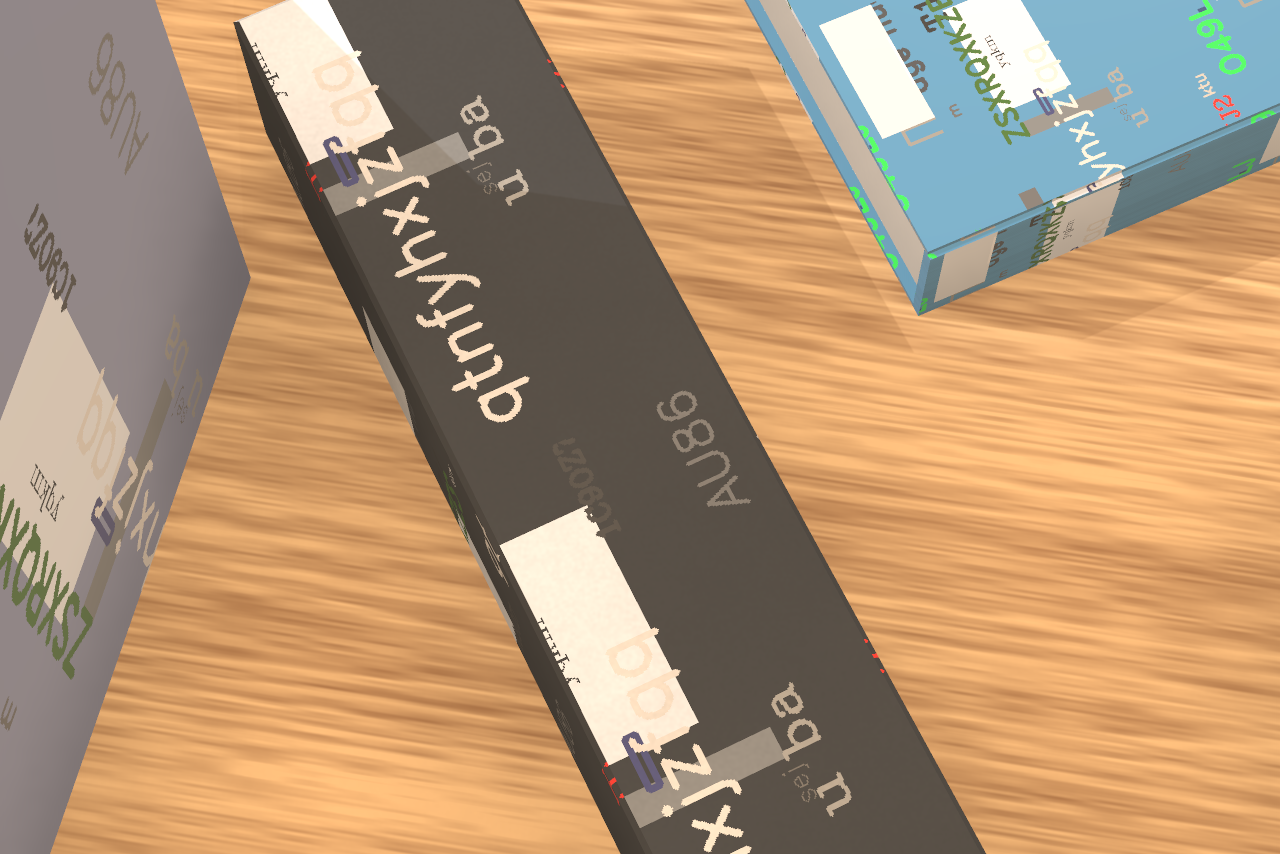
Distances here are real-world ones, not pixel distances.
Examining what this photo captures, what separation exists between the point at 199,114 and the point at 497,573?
0.348 ft

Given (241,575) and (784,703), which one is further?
(241,575)

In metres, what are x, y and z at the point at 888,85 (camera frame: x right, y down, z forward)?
(0.039, -0.054, 0.402)

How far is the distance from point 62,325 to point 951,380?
0.478 feet

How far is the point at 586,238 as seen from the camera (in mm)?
376

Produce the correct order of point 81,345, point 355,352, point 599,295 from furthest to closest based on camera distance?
1. point 355,352
2. point 599,295
3. point 81,345

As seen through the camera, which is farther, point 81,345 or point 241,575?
point 241,575

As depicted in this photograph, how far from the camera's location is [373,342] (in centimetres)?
40.1

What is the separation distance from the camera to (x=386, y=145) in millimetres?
382

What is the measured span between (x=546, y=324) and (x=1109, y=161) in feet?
0.308

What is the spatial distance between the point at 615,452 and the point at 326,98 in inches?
2.84

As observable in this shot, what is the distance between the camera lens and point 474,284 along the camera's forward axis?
373 mm

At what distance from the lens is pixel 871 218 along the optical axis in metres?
0.416

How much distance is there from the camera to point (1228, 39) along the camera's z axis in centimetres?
40.5

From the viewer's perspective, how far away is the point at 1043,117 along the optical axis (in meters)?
0.400

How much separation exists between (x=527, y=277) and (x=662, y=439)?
3.2 centimetres

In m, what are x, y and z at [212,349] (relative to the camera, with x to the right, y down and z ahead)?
(-0.067, -0.012, 0.401)

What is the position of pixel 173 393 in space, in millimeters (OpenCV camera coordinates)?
(-70, -5, 385)

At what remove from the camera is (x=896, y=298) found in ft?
1.350

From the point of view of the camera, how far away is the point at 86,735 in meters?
0.382

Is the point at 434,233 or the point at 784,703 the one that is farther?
the point at 434,233

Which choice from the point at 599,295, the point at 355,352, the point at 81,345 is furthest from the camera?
the point at 355,352
